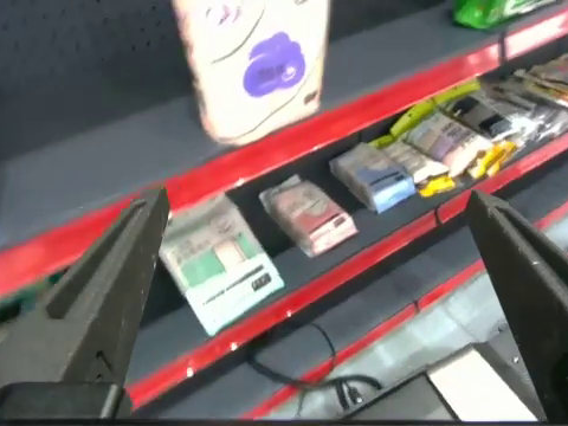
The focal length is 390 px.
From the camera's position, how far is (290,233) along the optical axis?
2.937 feet

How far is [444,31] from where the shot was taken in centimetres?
61.9

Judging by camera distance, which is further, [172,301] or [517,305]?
[172,301]

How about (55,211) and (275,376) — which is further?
(275,376)

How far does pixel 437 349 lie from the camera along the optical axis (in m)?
1.167

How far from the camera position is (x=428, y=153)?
1.012 m

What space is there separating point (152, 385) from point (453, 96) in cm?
101.6

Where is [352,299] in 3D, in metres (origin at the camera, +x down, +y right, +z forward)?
(0.271, 0.211, 1.208)

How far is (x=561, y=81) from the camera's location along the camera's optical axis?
118.1cm

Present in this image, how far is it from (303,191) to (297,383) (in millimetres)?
534

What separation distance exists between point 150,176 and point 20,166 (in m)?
0.179

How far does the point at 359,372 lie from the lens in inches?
44.70

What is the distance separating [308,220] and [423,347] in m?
0.610

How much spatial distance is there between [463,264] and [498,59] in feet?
2.711

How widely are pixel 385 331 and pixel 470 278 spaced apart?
420mm

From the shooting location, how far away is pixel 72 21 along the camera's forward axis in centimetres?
57.8

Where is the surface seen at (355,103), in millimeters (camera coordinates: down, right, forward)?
(-144, 94, 515)

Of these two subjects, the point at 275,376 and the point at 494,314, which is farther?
the point at 494,314

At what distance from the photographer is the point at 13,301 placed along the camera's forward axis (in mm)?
614

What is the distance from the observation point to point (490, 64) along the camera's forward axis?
609 mm

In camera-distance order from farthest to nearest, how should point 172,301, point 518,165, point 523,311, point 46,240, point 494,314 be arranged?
point 494,314 → point 518,165 → point 172,301 → point 46,240 → point 523,311

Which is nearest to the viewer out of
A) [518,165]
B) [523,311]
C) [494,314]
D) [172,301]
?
[523,311]

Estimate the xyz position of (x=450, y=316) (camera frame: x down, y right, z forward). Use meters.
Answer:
(0.347, 0.556, 1.289)
